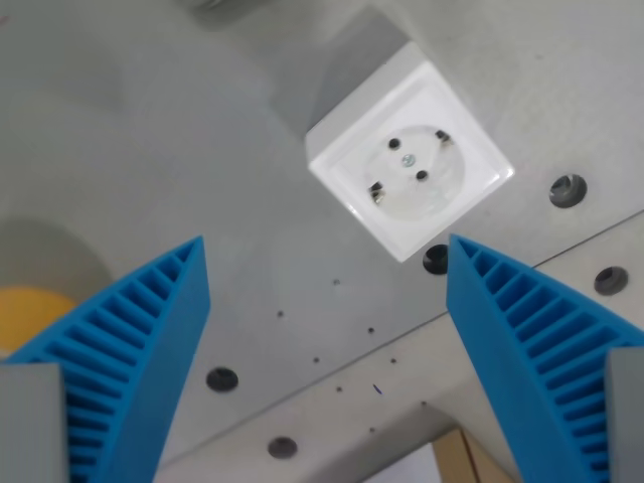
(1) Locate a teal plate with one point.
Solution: Not in the image.
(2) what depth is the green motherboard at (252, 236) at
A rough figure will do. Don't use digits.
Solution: Green motherboard not found.
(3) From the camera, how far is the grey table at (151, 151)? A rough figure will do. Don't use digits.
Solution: Twenty-nine centimetres.
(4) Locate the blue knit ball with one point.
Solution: Not in the image.
